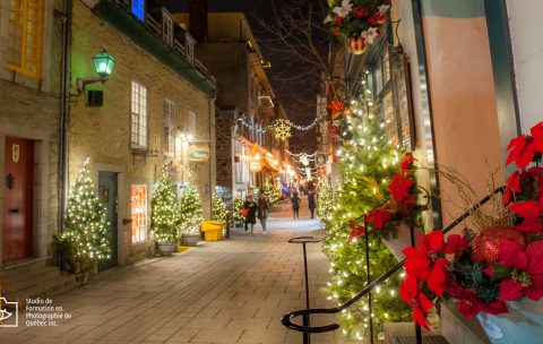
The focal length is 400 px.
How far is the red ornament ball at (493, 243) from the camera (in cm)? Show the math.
Endpoints: (474, 257), (519, 230)
Physical size ~ 28.6 cm
Apparent size = sqrt((519 - 474)**2 + (257 - 230)**2) = 52 px
Depth = focal length * physical size / apparent size = 400 * 28.6 / 52 = 220.0 cm
